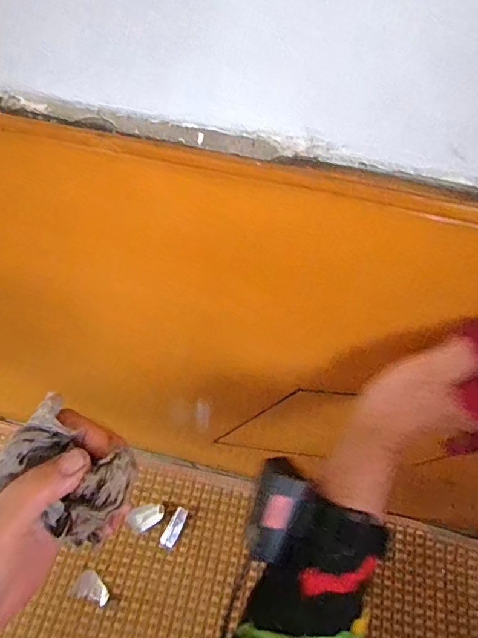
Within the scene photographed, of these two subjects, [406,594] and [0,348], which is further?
[0,348]

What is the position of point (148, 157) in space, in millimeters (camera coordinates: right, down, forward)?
(-44, -78, 223)

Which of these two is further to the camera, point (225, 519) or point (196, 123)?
point (225, 519)

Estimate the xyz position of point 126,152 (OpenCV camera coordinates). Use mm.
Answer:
(-54, -80, 223)

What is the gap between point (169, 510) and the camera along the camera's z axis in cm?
67.0

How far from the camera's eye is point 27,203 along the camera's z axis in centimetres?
89.6

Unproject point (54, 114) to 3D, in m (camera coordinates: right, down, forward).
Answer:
(-0.088, -0.097, 0.221)

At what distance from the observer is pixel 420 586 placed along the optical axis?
642 mm

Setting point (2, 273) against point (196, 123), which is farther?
point (2, 273)

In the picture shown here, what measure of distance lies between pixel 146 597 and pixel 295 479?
40.6 centimetres

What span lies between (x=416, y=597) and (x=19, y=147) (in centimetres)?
96.6

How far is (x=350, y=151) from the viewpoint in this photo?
0.22 metres

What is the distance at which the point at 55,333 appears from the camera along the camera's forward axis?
102.7cm

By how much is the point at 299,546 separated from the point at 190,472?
0.38 meters

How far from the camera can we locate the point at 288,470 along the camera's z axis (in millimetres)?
341

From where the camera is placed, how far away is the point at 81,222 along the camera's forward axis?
0.93 metres

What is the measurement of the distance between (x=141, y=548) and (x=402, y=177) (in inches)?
24.13

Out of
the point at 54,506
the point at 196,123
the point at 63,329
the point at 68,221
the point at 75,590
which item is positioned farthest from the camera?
the point at 63,329

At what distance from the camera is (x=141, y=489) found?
67.8 cm

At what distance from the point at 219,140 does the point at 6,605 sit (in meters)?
0.27

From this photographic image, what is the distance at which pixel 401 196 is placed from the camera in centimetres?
21.9

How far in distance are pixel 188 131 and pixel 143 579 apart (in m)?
0.61

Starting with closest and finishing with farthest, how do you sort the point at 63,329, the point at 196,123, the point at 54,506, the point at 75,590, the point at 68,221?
the point at 196,123 < the point at 54,506 < the point at 75,590 < the point at 68,221 < the point at 63,329
